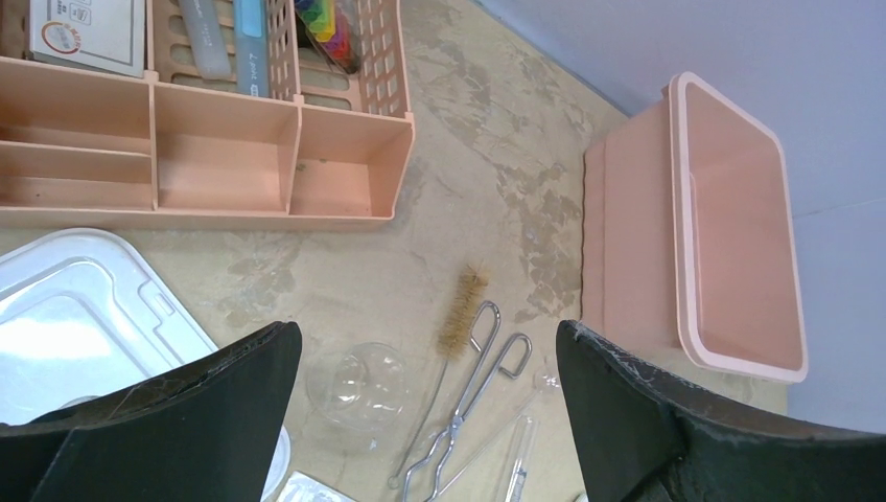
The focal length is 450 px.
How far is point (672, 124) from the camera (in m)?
0.427
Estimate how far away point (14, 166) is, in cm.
25.1
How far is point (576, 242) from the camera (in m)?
0.528
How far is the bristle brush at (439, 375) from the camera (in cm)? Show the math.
True size ≈ 17.6 cm
Edges: (411, 453), (479, 270)
Size in the image = sqrt((479 - 411)^2 + (453 - 270)^2) = 195 px
Depth = focal length * true size / size in the image = 450 * 17.6 / 195 = 40.6 cm
